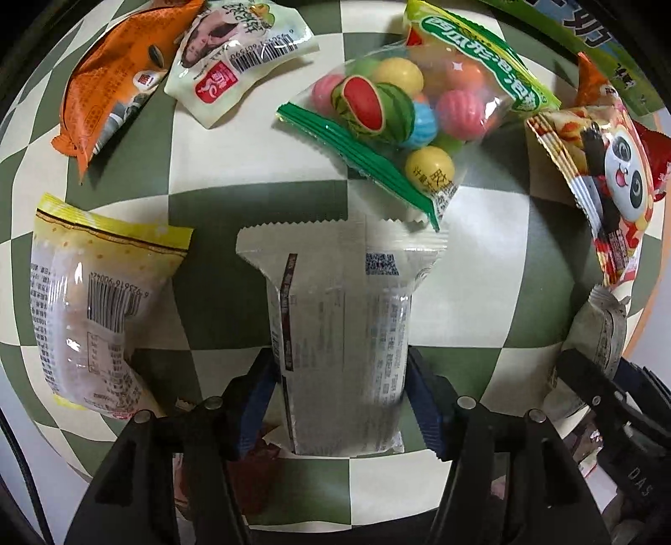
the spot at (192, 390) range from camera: 0.117 m
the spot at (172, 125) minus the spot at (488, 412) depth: 0.022 m
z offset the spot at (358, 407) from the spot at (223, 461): 0.040 m
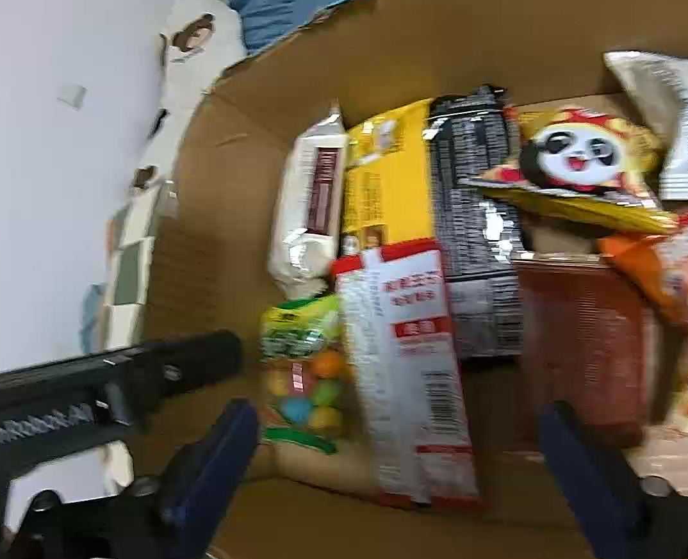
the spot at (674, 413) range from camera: 0.108 m
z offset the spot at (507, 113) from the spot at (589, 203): 0.043 m
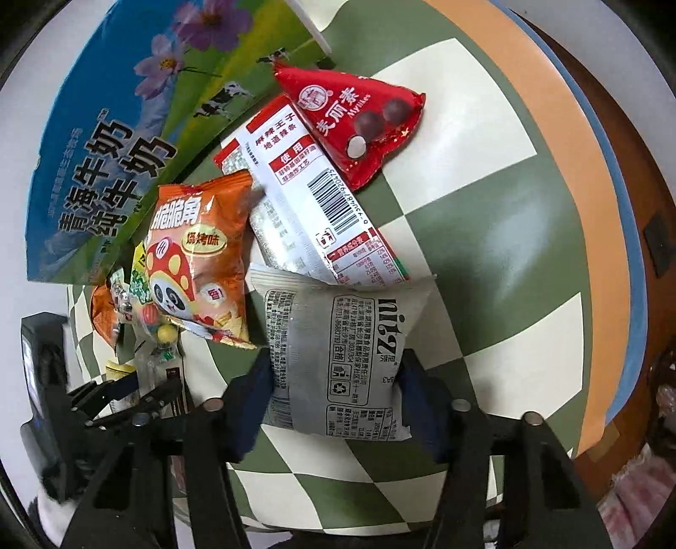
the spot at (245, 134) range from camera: 0.129 m
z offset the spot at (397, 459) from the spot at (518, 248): 0.036 m
